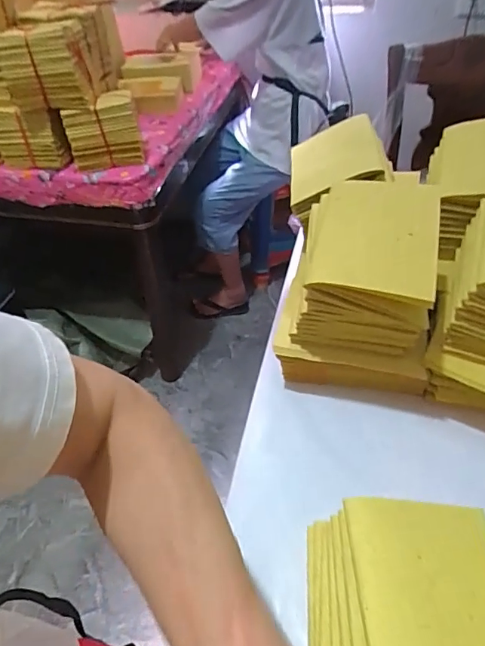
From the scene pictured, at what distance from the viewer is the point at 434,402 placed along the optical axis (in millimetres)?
528

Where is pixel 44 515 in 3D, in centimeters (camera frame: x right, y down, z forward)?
(-58.5, 56.6, 138.3)

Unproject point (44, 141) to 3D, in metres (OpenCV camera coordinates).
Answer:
(-0.490, -0.448, 1.144)

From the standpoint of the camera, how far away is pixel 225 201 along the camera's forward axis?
5.419 feet

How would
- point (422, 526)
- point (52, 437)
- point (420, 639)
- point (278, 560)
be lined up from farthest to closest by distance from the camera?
point (278, 560) > point (422, 526) > point (420, 639) > point (52, 437)

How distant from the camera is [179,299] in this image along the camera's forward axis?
197.9cm

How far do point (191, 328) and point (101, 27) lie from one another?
118.1 centimetres

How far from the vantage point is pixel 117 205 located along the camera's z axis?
120.8cm

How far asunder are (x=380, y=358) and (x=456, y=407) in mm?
103

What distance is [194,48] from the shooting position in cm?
170.0

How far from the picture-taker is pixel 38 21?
1.044 m

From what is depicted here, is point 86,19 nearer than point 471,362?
No

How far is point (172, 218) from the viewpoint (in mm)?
1773

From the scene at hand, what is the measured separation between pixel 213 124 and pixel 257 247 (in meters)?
0.592

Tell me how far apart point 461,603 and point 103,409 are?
27.3 cm

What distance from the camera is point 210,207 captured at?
1.671 meters

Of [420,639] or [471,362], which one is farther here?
[471,362]

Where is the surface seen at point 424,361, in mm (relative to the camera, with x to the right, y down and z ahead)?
(187, 40, 487)

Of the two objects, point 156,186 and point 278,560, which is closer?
point 278,560

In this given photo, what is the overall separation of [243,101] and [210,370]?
3.542ft

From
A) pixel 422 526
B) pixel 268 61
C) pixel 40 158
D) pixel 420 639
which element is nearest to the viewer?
pixel 420 639

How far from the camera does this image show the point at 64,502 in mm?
1404

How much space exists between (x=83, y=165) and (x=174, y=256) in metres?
0.816
